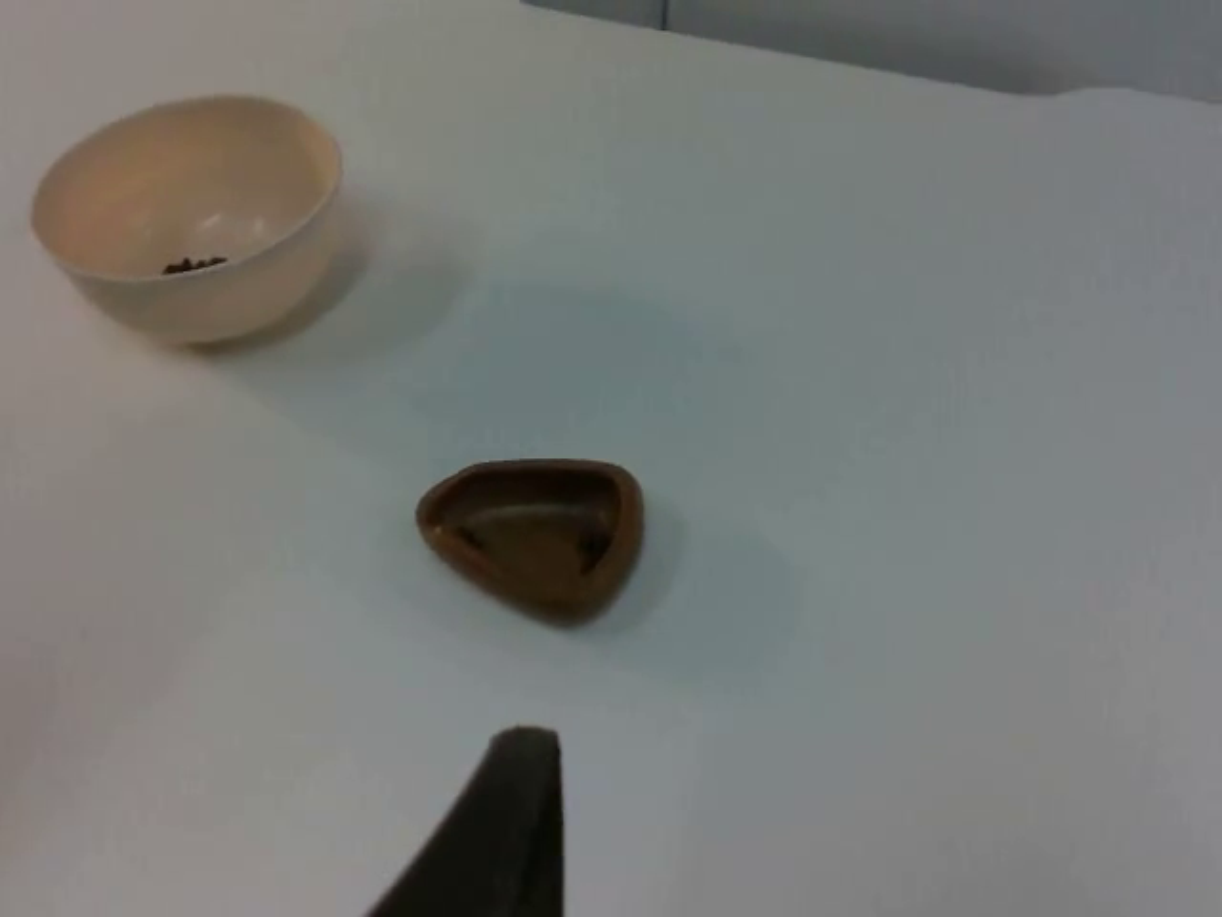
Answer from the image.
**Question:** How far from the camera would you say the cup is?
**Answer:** 48.7 cm

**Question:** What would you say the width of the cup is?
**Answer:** 8.9 cm

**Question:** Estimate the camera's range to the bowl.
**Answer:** 61.6 cm

